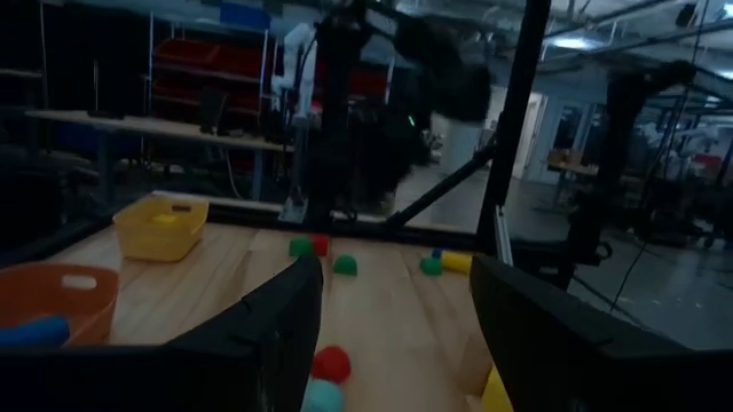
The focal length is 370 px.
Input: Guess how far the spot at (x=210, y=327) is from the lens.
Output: About 6.3 centimetres.
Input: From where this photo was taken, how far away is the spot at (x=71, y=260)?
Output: It's about 51.3 centimetres away.
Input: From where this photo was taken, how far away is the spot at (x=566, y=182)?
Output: It's roughly 395.6 centimetres from the lens.
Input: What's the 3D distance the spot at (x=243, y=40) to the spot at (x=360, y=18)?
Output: The distance is about 330.1 centimetres.
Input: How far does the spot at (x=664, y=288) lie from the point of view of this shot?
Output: It's roughly 315.5 centimetres from the lens.
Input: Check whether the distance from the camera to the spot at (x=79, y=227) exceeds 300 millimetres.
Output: yes
